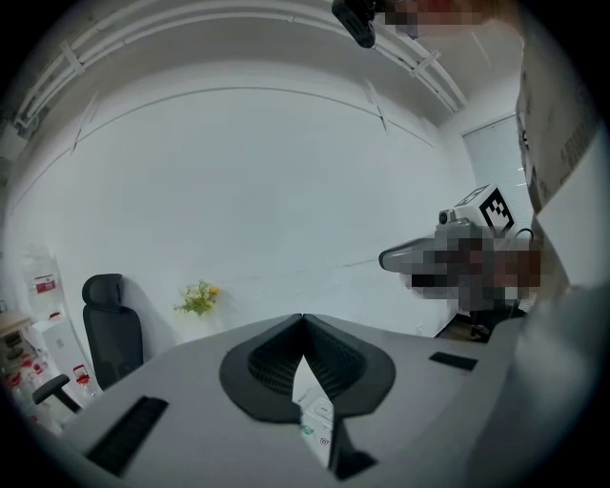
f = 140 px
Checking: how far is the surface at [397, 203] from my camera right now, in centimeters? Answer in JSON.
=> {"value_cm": 81.7}
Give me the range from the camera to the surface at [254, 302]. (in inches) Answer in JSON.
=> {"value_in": 23.0}
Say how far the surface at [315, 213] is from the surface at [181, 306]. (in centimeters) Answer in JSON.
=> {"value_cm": 74.1}
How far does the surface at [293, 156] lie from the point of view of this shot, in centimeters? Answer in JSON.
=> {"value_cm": 61.9}
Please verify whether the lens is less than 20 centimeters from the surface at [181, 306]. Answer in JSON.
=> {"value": false}
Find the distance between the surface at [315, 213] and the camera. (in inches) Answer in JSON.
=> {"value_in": 25.8}
